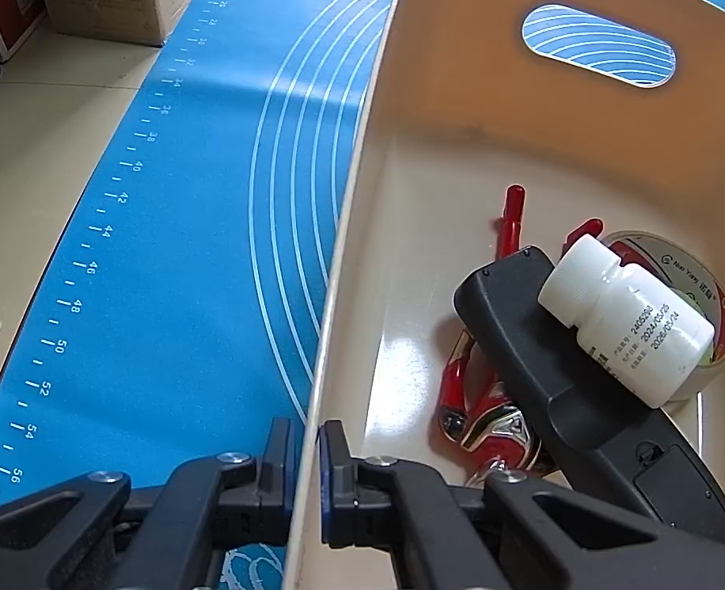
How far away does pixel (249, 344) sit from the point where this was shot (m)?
0.243 m
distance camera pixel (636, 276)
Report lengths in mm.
196 mm
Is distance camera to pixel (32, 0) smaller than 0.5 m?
no
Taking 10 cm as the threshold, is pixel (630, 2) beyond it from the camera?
yes
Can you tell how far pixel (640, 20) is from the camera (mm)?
235 mm
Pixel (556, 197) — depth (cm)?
29.7 cm
